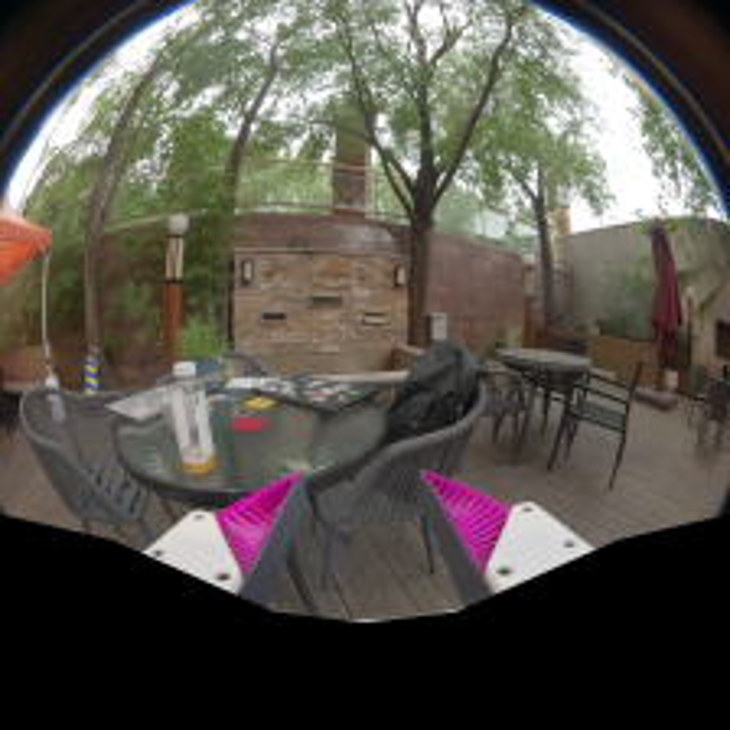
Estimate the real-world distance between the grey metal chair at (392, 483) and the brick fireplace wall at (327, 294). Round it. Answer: The distance is about 3.3m.
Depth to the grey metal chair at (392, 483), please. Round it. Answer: Approximately 0.7m.
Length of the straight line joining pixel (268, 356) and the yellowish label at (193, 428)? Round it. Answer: Roughly 3.4m in a straight line.
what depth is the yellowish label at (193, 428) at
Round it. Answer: That's 0.4m.
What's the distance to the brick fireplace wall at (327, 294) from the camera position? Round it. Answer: It's 3.8m away.
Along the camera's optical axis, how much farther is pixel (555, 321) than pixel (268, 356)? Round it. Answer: Roughly 1.6m.
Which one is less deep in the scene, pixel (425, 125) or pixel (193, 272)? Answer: I'd say pixel (193, 272).
